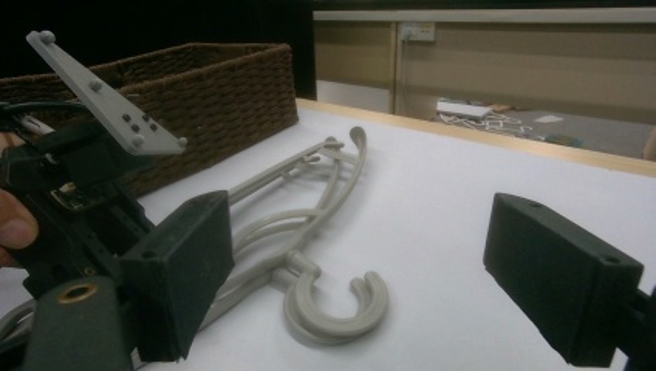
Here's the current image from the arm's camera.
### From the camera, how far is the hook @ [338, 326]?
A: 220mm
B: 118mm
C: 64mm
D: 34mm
A

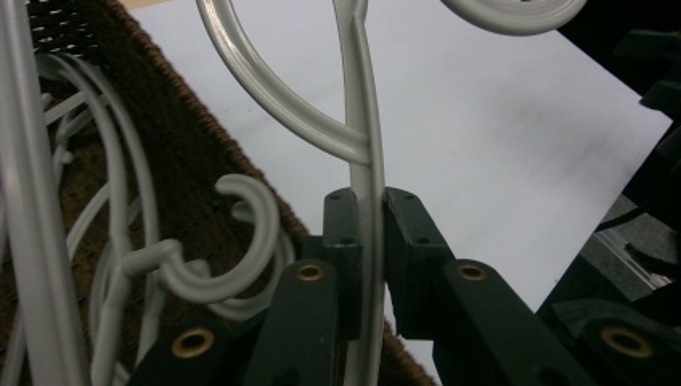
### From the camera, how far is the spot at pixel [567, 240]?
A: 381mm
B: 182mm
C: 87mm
A

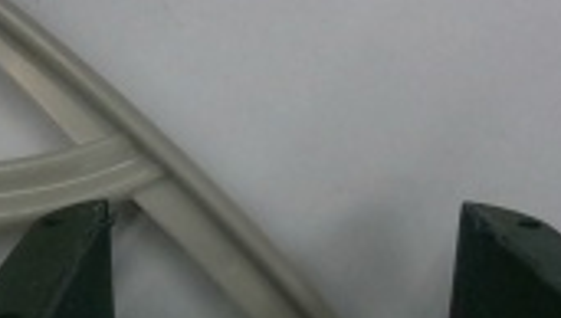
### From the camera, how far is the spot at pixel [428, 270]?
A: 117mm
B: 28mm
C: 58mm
A

